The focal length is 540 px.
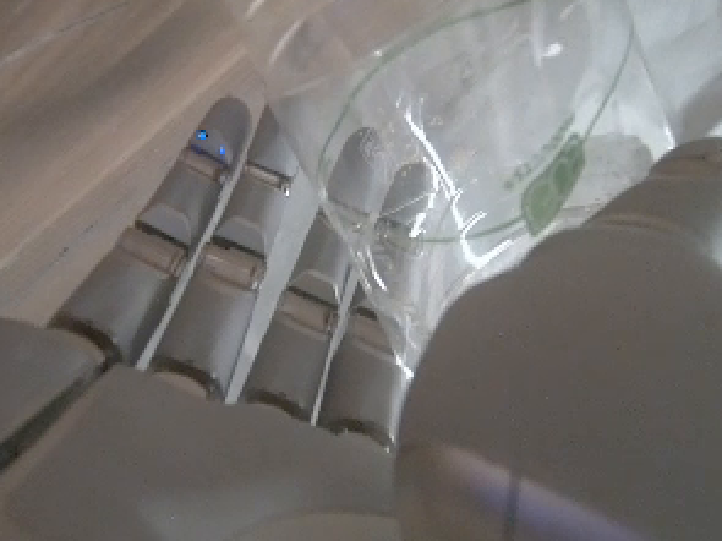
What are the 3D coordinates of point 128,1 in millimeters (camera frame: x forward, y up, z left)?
(135, 64, 60)

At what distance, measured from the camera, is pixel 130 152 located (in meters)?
0.252

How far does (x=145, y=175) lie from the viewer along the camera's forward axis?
0.312m

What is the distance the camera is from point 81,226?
1.028ft

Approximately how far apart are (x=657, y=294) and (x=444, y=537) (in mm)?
30

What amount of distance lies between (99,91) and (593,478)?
0.174 m

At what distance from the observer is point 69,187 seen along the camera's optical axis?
0.752ft

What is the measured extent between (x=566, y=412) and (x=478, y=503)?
1.1cm

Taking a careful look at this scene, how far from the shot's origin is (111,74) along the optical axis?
0.163m

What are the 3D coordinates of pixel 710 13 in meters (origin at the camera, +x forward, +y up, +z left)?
(0.550, 0.220, -0.321)

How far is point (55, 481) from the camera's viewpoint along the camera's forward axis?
5.5 cm

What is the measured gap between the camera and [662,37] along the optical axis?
557 millimetres

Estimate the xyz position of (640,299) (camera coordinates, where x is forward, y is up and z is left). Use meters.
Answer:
(0.057, -0.003, -0.027)

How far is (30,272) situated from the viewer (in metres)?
0.318

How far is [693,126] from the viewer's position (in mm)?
565

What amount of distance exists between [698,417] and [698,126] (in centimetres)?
60.7

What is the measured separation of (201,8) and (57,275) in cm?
27.9
